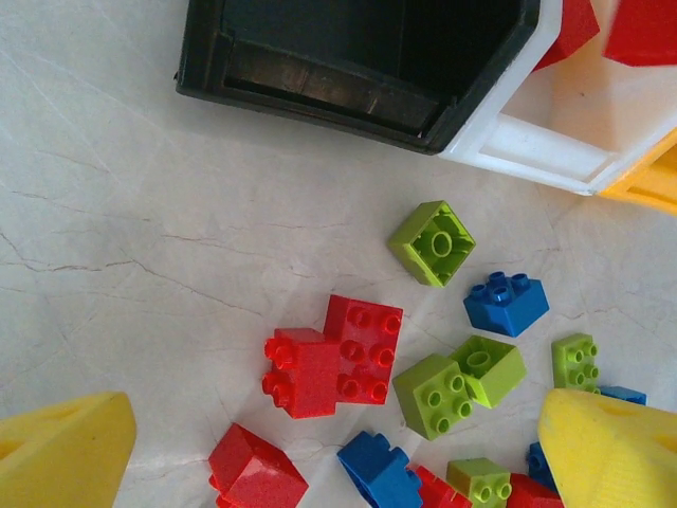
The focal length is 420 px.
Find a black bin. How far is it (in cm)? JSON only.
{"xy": [332, 76], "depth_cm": 15.9}
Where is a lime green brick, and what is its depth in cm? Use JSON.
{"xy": [431, 242], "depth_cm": 20.8}
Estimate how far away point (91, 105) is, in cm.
16.0
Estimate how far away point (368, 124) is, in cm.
17.7
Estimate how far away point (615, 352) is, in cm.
31.7
